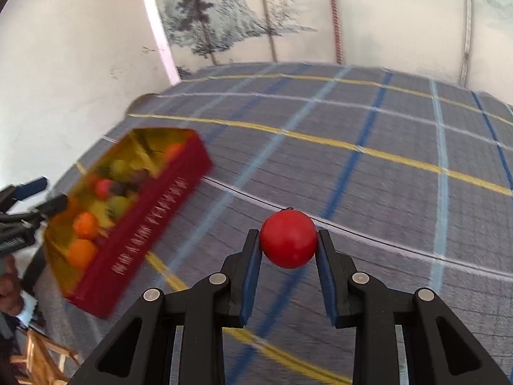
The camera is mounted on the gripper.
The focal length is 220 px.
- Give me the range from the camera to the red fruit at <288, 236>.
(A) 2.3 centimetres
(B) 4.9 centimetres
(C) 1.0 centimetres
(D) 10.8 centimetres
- D
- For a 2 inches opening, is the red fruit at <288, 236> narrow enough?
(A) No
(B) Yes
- B
